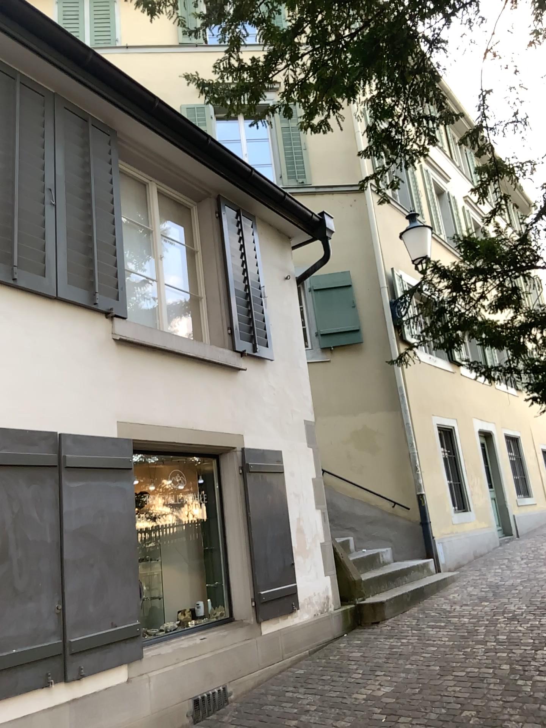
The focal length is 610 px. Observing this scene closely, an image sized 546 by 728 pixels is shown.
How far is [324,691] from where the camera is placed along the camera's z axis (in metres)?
4.48

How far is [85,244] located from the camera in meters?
4.44

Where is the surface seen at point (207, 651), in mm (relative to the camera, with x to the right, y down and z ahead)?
(-491, 2137, 4512)

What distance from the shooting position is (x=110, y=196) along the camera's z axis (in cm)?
479

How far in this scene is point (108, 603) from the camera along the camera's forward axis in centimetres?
382

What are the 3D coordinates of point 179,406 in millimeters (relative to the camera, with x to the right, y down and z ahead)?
(-770, 362, 4953)

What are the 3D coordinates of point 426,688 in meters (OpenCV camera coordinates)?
(1.07, 2.30, 4.30)

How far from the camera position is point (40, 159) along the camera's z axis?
4238 mm

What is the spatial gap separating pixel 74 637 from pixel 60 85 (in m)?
3.74

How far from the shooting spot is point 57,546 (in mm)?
3619

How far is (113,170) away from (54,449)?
2.37m

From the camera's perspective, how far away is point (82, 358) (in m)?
4.20

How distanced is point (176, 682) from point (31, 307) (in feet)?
8.88

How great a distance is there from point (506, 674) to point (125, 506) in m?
2.98

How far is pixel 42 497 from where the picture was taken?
11.9ft

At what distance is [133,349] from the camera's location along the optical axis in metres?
4.63
